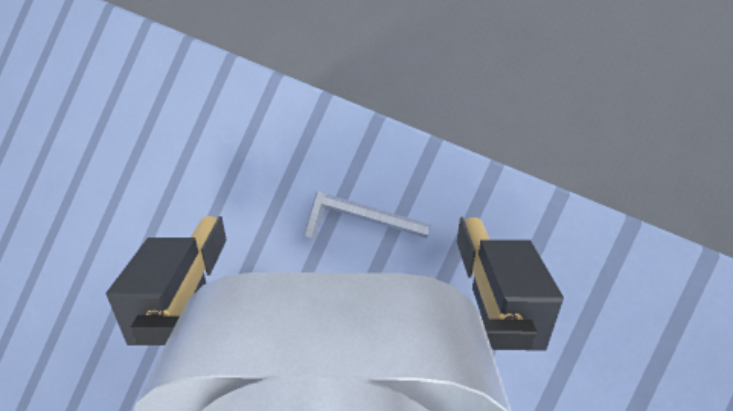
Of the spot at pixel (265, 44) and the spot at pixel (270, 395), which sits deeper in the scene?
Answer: The spot at pixel (265, 44), it's more distant.
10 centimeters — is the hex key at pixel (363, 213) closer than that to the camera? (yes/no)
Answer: No
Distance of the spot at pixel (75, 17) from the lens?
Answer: The depth is 25.4 centimeters.
